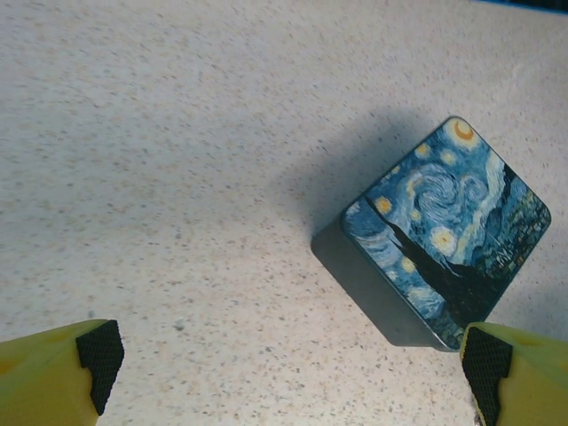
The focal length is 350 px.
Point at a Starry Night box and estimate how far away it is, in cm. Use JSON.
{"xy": [427, 250], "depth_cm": 25.6}
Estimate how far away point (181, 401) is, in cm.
24.8
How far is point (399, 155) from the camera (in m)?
0.379
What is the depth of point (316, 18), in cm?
42.1
